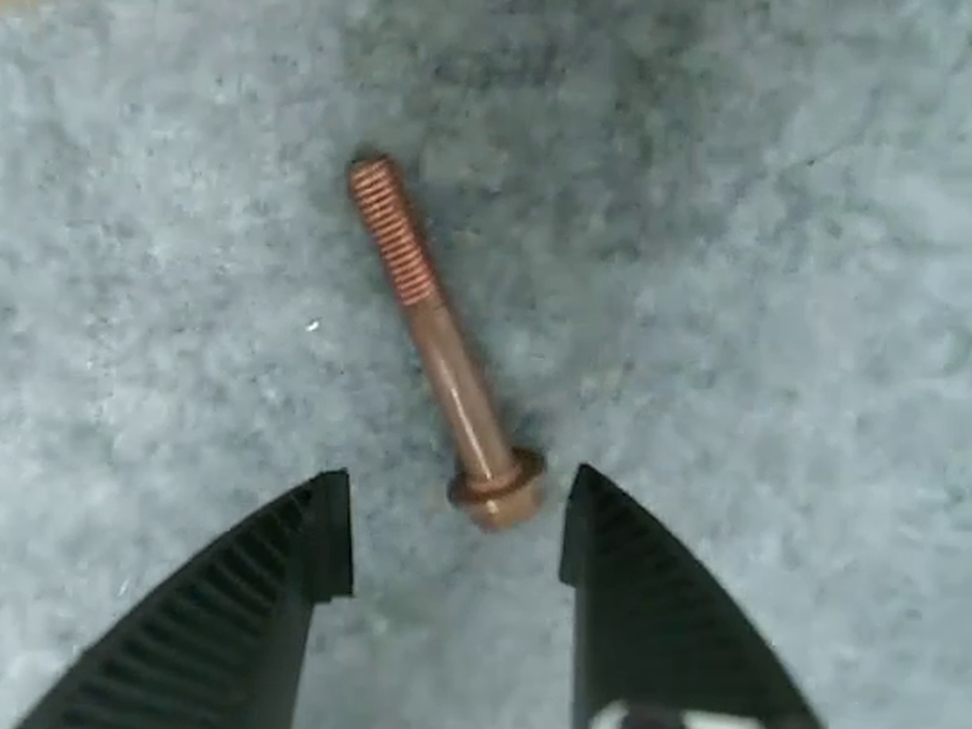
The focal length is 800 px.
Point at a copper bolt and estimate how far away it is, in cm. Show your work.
Pixel: (494, 489)
Opposite edges: (393, 163), (511, 524)
Span in pixels = sqrt((511 - 393)**2 + (524 - 163)**2) = 380 px
Physical span ~ 7.3 cm
Distance = focal length * physical span / span in pixels = 800 * 7.3 / 380 = 15.4 cm
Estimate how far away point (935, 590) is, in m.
0.187
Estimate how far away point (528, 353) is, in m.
0.163
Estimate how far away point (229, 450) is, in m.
0.166
